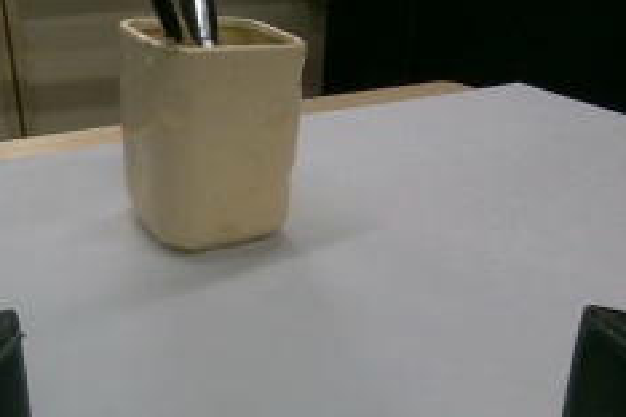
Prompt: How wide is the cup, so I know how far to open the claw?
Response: Roughly 9.2 cm.

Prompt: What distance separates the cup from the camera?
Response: Roughly 27.2 cm.

